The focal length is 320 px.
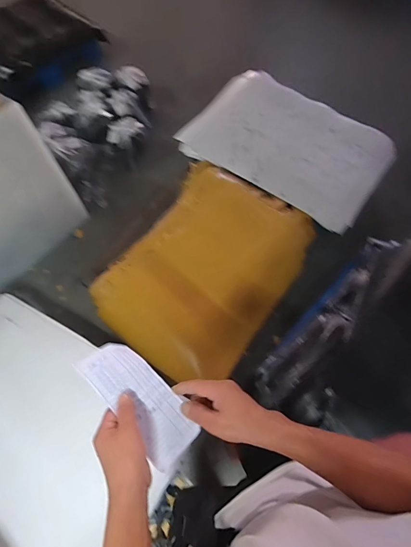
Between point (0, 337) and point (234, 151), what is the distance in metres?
1.361

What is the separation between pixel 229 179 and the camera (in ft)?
5.521

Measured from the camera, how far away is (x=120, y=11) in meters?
2.055

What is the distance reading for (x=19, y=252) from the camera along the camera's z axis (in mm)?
1509

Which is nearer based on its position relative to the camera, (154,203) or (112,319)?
(112,319)

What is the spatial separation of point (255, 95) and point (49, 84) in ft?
4.347

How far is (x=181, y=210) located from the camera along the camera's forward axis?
1588 millimetres

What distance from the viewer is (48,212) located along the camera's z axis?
1505mm

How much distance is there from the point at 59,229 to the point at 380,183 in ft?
5.437

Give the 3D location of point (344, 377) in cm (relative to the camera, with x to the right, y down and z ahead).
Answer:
(49.7, 37.1, 114.1)

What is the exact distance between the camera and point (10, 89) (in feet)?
6.531

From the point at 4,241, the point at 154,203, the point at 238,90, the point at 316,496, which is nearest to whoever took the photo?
the point at 316,496

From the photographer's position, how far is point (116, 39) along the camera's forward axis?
218.2 cm

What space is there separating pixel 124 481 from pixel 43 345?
96.4cm

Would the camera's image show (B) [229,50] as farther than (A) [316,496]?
Yes

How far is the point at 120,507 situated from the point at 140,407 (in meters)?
0.137

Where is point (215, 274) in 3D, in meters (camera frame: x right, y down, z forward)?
(0.045, 0.003, 1.372)

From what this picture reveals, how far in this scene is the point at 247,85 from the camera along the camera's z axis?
1.933 m

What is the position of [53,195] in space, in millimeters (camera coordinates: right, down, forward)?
(-704, -360, 1477)

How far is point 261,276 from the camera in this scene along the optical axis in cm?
145.6

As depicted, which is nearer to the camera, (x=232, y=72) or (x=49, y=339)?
(x=49, y=339)

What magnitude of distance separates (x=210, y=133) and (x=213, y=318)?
1002mm

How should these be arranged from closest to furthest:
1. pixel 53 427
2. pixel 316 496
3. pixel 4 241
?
pixel 316 496 → pixel 53 427 → pixel 4 241
